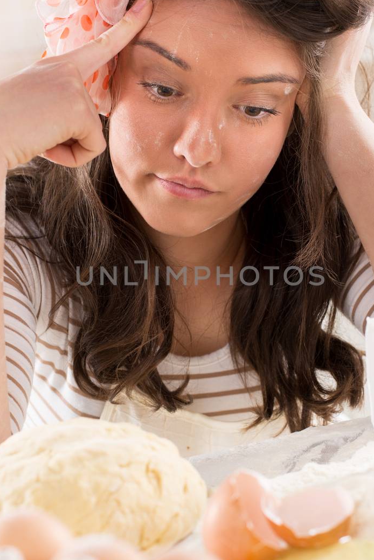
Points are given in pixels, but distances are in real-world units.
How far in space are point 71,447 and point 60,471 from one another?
3cm

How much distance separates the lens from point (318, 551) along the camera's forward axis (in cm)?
41

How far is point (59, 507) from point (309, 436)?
0.30 meters

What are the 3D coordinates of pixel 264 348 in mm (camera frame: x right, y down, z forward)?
(102, 90, 1040)

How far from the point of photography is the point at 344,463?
0.60 meters

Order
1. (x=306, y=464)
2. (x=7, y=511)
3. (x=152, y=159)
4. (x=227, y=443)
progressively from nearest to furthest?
(x=7, y=511) < (x=306, y=464) < (x=152, y=159) < (x=227, y=443)

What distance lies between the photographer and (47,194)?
103 centimetres

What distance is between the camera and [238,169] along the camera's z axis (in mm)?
821

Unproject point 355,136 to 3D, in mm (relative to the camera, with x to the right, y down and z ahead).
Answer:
(203, -173, 952)

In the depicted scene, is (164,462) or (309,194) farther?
(309,194)

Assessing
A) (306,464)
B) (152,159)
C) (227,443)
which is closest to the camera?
(306,464)

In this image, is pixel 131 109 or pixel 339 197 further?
pixel 339 197

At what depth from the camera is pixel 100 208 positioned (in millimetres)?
985

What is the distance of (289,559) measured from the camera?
0.41m

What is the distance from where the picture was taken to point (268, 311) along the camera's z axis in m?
1.05

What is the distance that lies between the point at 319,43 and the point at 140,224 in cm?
32

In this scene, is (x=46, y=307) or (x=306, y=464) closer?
(x=306, y=464)

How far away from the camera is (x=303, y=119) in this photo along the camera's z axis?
950 millimetres

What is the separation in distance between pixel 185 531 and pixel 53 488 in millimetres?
88

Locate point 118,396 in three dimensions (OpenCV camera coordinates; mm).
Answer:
(-86, 145, 992)

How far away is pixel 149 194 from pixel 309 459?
0.34 metres

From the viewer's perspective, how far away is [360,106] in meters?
1.05

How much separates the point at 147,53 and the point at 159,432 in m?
0.45
